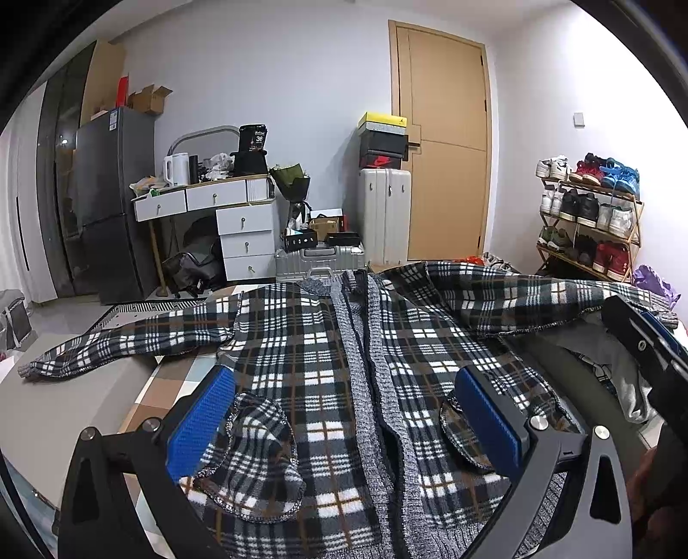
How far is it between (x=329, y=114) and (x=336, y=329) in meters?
1.617

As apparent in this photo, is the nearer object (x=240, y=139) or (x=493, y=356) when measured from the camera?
(x=493, y=356)

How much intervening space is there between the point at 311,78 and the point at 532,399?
6.457 feet

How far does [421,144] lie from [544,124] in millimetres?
900

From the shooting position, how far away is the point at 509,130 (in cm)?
142.6

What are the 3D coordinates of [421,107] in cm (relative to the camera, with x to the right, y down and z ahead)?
(53.9, -130.1, 149.8)

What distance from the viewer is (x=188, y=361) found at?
378mm

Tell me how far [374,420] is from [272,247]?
51.22 inches

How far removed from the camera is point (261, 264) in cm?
147.5

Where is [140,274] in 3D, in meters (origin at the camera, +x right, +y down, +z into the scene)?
(-1.326, -0.123, 1.366)

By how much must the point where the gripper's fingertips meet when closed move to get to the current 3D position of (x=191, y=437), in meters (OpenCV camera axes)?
(-0.050, 0.012, -0.063)

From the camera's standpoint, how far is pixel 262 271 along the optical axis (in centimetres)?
149.1

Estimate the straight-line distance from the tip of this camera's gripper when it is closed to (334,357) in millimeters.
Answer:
272

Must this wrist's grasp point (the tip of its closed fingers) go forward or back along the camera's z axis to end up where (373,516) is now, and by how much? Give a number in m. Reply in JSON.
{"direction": "forward", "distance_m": 0.047}

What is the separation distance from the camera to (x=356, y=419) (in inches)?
11.27

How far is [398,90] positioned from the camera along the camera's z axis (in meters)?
1.435

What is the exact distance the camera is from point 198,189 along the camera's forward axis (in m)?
1.225

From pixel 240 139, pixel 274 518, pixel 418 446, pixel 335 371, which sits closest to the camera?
pixel 274 518

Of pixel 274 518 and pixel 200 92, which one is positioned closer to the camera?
pixel 274 518

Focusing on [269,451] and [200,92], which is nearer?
[269,451]

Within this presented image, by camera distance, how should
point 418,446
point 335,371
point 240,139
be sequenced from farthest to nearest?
point 240,139
point 335,371
point 418,446

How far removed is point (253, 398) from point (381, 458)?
0.172 meters

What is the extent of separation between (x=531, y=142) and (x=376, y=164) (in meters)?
1.100

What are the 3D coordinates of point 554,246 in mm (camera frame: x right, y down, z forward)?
(1080, -239, 1052)

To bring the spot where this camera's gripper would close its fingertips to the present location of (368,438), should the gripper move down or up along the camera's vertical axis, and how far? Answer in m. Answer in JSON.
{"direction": "down", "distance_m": 0.120}

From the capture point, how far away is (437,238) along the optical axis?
1.940m

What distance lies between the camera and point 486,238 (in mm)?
1927
